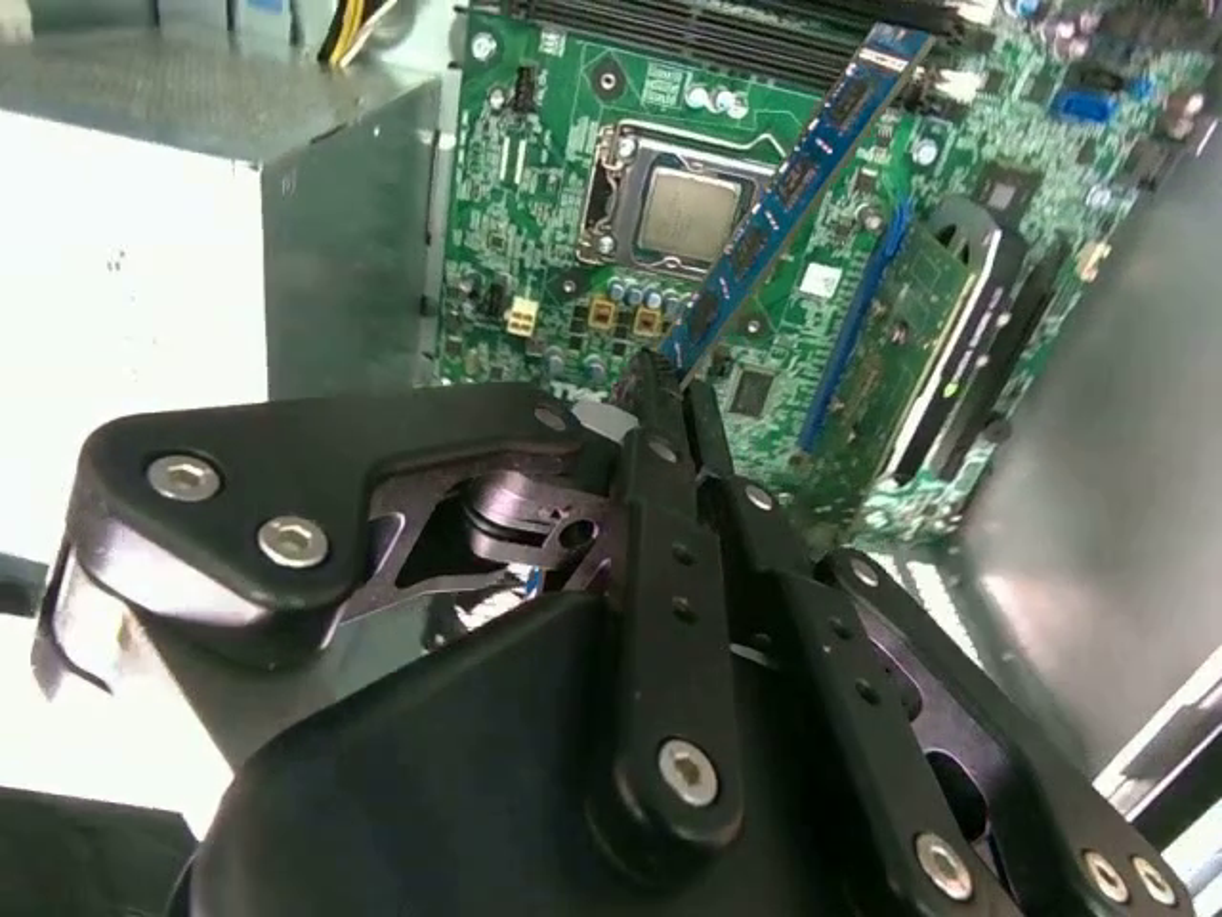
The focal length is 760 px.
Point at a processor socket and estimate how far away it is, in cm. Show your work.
Location: (678, 213)
Edge pixels: (660, 271), (691, 135)
Size in the image = √((691 - 660)² + (271 - 135)²) = 139 px
True size ≈ 4.9 cm
Distance = focal length × true size / size in the image = 760 × 4.9 / 139 = 26.8 cm
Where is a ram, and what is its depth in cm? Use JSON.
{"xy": [793, 182], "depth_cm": 17.1}
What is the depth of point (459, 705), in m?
0.069
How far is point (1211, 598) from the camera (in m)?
0.217
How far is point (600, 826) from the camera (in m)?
0.063
